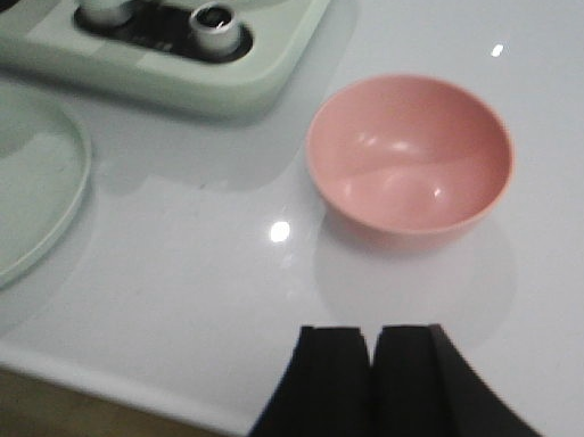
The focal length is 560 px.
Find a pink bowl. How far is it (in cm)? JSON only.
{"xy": [411, 156], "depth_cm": 40.4}
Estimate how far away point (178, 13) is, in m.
0.421
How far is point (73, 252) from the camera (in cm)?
36.9
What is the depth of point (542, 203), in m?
0.417
